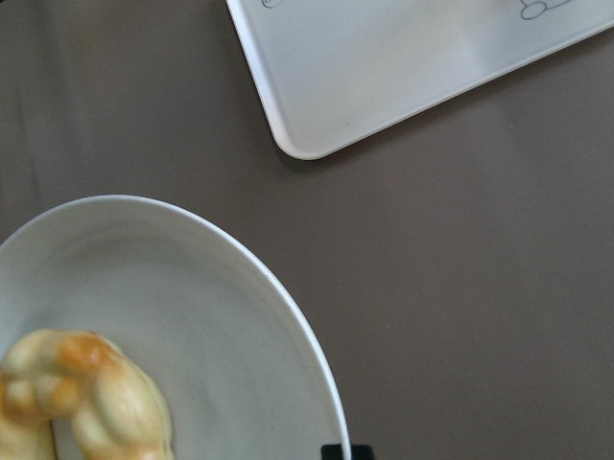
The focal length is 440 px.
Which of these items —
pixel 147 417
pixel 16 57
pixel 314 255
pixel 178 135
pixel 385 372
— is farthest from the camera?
pixel 16 57

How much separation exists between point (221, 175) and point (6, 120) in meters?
0.29

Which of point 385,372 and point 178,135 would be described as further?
point 178,135

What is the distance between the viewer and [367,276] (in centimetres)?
35.7

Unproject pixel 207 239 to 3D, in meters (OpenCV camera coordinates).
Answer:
(-0.041, 0.004, 0.183)

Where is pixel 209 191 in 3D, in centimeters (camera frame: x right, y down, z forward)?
(-9.1, -3.5, 41.1)

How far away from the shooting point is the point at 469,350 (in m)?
0.33

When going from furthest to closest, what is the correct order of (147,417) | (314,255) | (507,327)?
(314,255), (507,327), (147,417)

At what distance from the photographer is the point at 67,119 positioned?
47.4cm

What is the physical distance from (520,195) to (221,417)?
0.26 m

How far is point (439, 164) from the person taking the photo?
0.35 meters

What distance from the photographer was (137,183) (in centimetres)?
43.6

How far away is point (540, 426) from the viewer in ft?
1.01

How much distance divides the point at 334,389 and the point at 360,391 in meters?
0.20

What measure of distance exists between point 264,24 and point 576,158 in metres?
0.29

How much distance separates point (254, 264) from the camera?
0.582 feet

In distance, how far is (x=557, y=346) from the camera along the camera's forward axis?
0.31 meters

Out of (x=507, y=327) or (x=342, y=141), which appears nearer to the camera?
(x=507, y=327)

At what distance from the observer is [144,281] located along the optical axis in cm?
19.9

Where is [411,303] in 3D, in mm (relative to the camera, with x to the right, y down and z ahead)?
(80, 58, 345)

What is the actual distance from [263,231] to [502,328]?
20.5 centimetres

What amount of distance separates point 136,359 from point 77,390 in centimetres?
2.7

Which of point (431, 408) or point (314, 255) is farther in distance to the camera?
point (314, 255)
